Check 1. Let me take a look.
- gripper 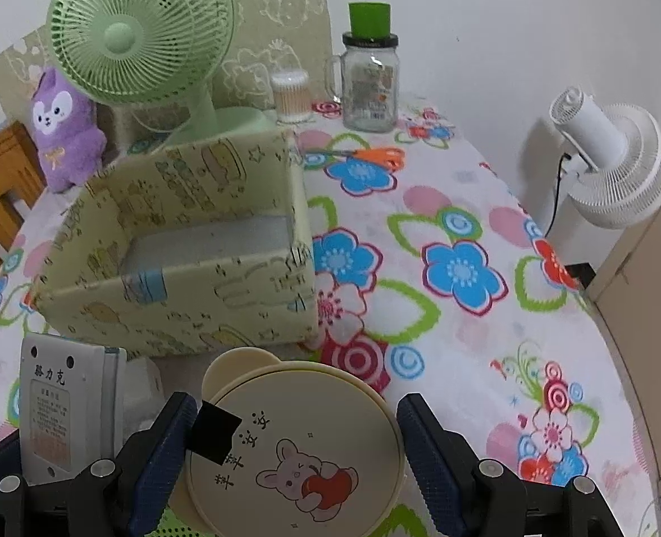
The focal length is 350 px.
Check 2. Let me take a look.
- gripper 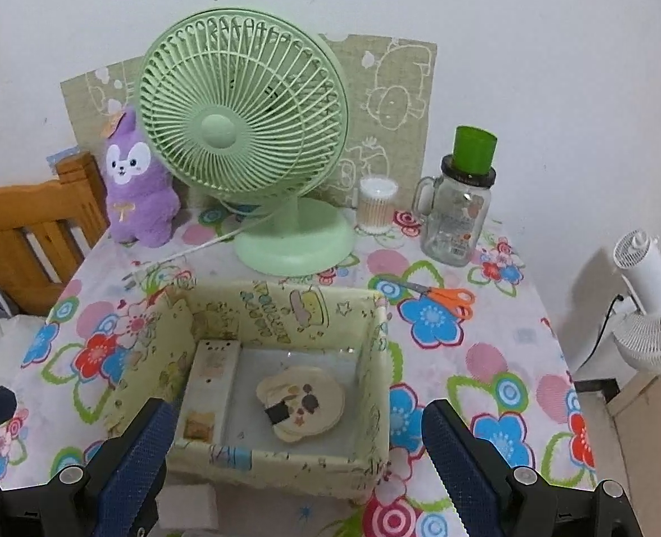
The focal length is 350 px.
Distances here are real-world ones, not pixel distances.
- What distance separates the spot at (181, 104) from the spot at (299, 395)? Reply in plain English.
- The distance of the spot at (181, 104) from the spot at (299, 395) is about 11.3 inches.
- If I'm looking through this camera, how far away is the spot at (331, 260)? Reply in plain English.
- The spot at (331, 260) is at a depth of 18.2 inches.
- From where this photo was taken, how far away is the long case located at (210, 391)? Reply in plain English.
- The camera's distance to the long case located at (210, 391) comes out to 11.3 inches.
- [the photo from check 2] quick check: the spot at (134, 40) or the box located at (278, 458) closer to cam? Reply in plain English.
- Comparing the spot at (134, 40) and the box located at (278, 458), the smaller distance from the camera belongs to the box located at (278, 458).
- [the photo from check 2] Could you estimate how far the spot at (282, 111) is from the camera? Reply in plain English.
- Measured from the camera, the spot at (282, 111) is 10.4 inches away.
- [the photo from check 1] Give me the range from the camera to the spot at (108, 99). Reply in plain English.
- The spot at (108, 99) has a depth from the camera of 12.0 inches.
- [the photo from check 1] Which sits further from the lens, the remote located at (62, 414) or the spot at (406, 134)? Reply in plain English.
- Checking the spot at (406, 134) against the remote located at (62, 414), the farther from the camera turns out to be the spot at (406, 134).
